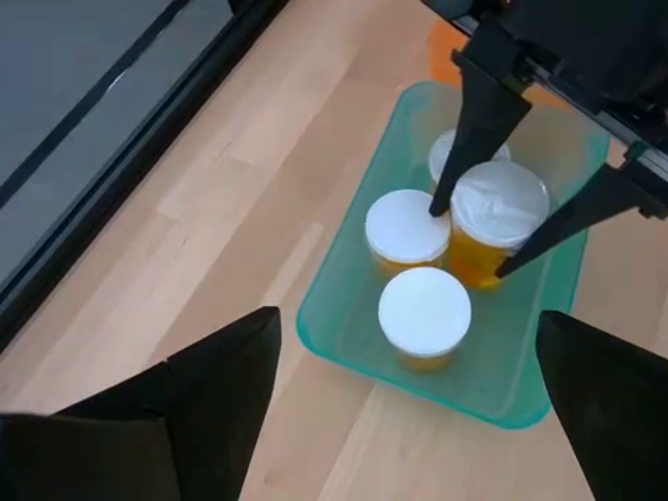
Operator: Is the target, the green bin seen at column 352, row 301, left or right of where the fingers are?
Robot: left
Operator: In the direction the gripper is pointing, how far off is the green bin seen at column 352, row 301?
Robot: 17.4 cm
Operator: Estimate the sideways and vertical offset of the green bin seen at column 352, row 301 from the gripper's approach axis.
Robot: left by 2.1 cm; down by 7.5 cm
